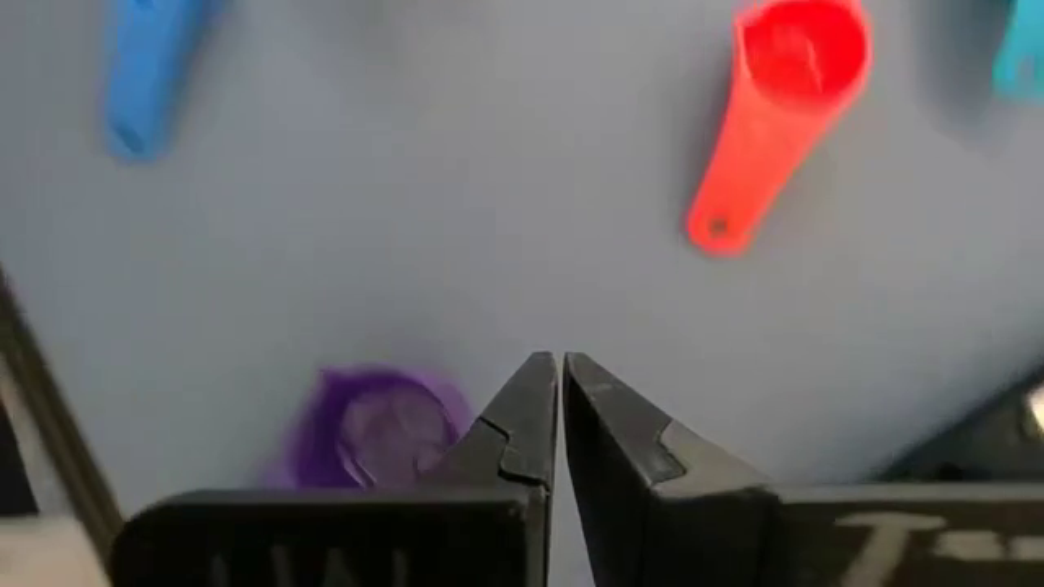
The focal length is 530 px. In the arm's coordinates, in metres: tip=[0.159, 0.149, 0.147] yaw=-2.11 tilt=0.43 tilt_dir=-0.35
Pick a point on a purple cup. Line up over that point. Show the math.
Purple cup: pixel (385, 418)
Going straight down, the gripper lands at: (569, 350)
Error right in the image ≈ -0.095 m
Error up in the image ≈ -0.035 m
Image right, in the arm's axes = (cos(yaw), sin(yaw)) = (cos(-2.11), sin(-2.11)) = (-0.513, -0.858)
Image up, in the arm's axes = (-sin(yaw), cos(yaw)) = (0.858, -0.513)
Move = error right · image right + error up · image up = -0.095 · (-0.513, -0.858) + (-0.035) · (0.858, -0.513) = (0.019, 0.099) m
New position = tip + move = (0.159, 0.149) + (0.019, 0.099) = (0.178, 0.248) m
Length of the move = √(0.019² + 0.099²) = 0.101 m
Lined up to begin with (within 0.02 m)? 0.101 ≥ 0.02, so no
